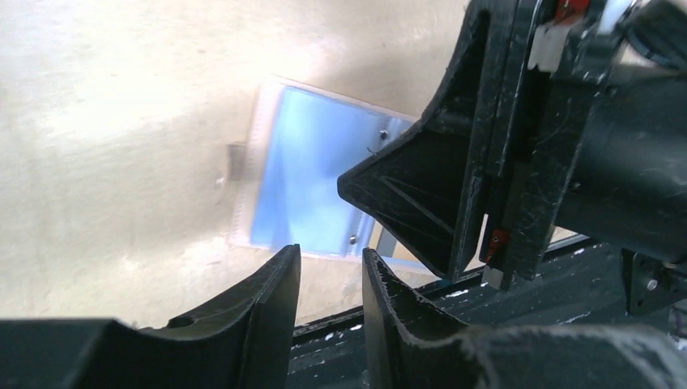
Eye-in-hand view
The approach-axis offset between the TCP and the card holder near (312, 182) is 72 mm.
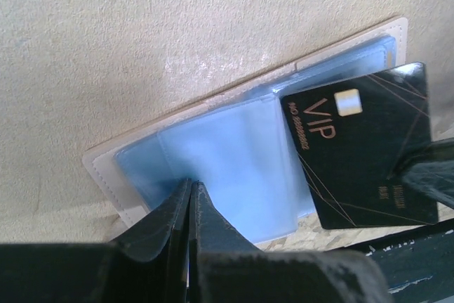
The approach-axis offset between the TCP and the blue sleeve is 9 mm.
